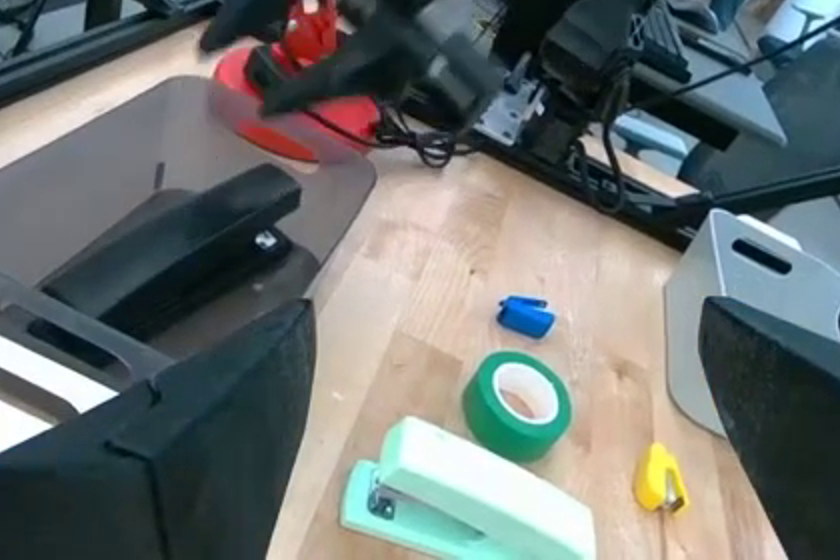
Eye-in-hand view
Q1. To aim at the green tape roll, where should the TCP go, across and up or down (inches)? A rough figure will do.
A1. 1 right; 7 down

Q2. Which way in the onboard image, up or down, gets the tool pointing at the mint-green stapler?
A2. down

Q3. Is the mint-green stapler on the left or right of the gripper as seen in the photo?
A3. left

